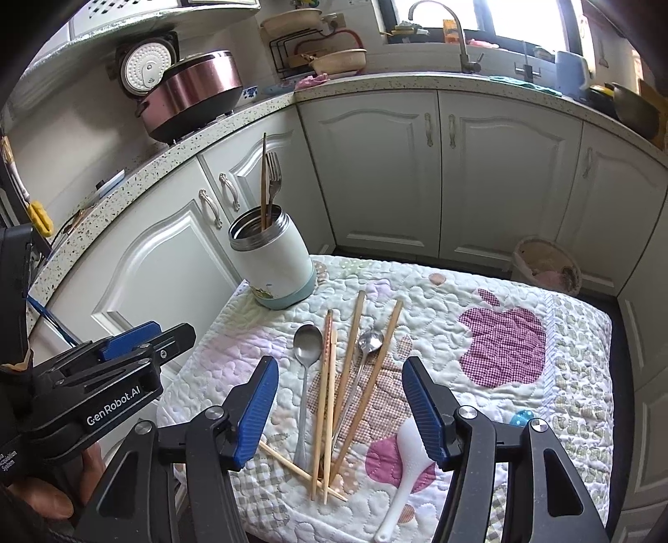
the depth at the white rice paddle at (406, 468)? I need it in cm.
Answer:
It's about 20.4 centimeters away.
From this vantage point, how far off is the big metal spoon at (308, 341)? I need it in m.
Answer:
I'd estimate 0.320 meters.
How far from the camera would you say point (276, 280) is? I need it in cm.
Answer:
It's roughly 34.0 centimeters from the lens.
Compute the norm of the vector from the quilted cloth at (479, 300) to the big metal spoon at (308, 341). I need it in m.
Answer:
Looks like 0.232 meters.
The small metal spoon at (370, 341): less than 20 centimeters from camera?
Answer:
no
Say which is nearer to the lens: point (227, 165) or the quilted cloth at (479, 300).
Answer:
Going with the quilted cloth at (479, 300).
